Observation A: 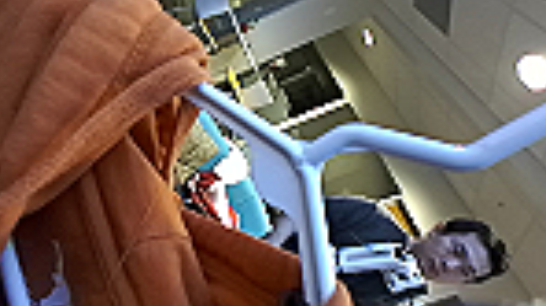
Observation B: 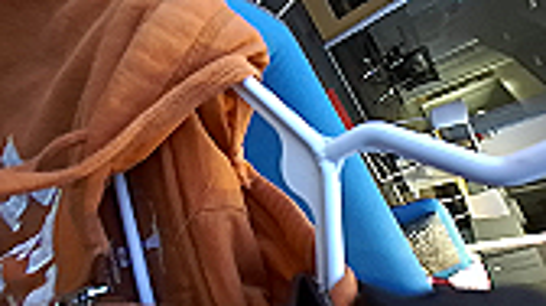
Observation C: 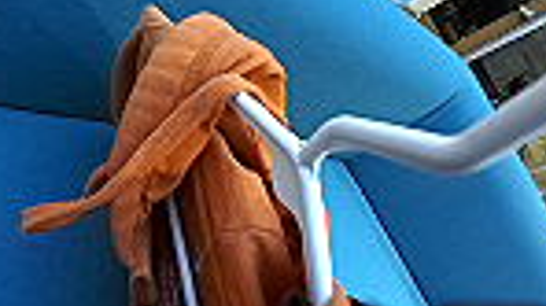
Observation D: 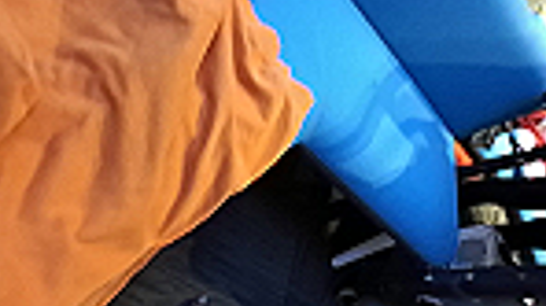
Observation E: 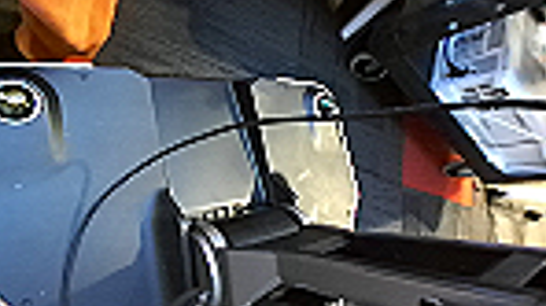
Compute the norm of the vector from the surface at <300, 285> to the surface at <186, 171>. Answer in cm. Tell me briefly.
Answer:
I get 28.5 centimeters.
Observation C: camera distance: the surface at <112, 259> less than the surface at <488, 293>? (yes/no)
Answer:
yes
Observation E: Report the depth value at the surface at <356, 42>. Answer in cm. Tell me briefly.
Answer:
Estimated at 115.3 centimeters.
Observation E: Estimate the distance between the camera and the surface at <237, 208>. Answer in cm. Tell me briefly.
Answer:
It's roughly 56.4 centimeters from the lens.
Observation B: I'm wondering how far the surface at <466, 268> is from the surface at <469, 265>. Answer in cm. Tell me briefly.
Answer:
~2.3 centimeters
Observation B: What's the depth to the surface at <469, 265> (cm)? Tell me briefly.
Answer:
About 144.6 centimeters.
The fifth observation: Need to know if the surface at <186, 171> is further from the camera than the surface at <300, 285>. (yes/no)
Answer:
yes
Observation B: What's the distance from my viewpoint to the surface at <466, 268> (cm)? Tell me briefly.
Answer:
Approximately 144.9 centimeters.
